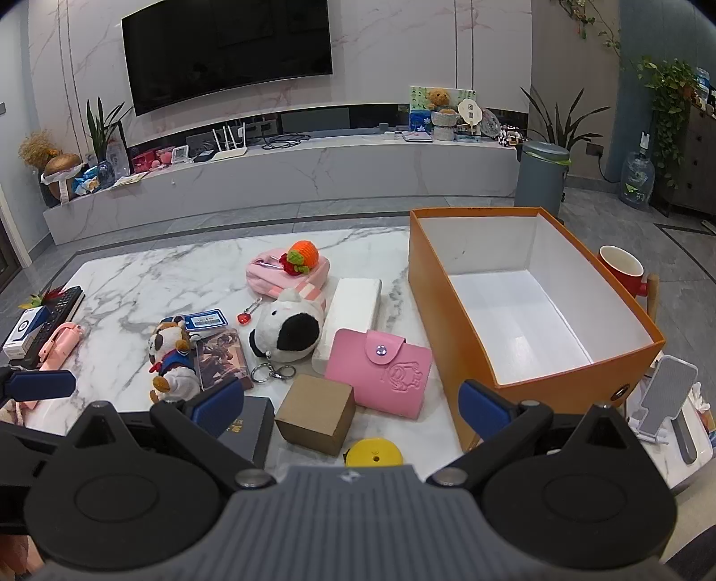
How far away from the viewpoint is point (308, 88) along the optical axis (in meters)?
1.559

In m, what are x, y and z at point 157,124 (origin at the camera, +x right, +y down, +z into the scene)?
(-1.213, -1.114, 1.608)

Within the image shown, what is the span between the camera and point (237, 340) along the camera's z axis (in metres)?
0.390

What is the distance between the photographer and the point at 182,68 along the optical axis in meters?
1.325

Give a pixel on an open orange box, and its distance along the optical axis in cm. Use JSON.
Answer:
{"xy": [448, 322], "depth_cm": 31.7}

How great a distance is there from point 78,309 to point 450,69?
195.8cm

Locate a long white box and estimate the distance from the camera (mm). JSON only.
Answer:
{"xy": [354, 300], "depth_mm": 427}

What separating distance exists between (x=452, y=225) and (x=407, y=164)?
1332 millimetres

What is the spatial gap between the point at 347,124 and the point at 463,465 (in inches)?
78.34

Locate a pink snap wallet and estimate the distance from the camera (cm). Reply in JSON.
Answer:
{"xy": [381, 371], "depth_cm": 32.0}

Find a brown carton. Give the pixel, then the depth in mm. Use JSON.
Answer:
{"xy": [316, 411], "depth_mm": 286}

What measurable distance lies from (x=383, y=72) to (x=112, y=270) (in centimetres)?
163.9

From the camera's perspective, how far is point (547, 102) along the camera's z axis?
1526 millimetres

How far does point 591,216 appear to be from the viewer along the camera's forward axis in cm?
154.9

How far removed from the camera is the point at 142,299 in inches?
20.04

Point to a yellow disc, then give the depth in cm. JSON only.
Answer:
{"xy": [375, 452], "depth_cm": 27.6}

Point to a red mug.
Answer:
(622,268)

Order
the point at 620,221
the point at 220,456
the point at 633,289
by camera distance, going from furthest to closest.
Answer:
the point at 620,221 → the point at 633,289 → the point at 220,456

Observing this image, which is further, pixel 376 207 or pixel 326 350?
pixel 376 207

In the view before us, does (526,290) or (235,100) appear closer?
(526,290)

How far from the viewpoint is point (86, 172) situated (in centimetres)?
159.8

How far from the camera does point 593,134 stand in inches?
49.62

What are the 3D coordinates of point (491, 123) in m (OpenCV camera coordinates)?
(0.798, -1.028, 1.605)
